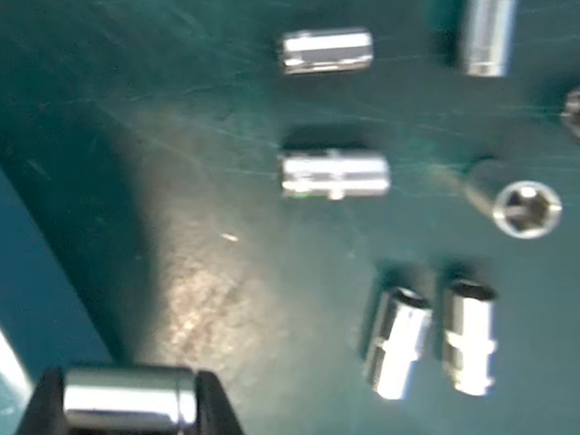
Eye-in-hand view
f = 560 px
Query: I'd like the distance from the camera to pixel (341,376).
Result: Looks like 0.194 m.
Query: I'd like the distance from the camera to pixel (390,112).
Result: Looks like 0.171 m.
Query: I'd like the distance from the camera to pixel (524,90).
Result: Looks like 0.177 m.
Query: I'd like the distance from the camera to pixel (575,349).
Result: Looks like 0.203 m.
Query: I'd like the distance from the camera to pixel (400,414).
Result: Looks like 0.201 m.
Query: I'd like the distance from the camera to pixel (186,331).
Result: Looks like 0.180 m.
